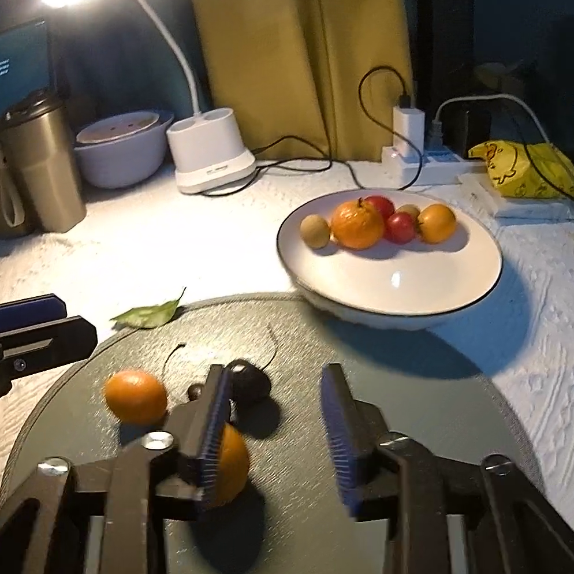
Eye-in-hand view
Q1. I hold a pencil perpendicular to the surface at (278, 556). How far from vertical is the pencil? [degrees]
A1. 0

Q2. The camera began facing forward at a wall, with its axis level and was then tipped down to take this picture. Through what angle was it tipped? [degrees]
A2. 41

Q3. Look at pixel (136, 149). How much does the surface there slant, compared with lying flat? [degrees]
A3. 64

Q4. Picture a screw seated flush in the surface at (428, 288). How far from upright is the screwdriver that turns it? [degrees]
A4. 2

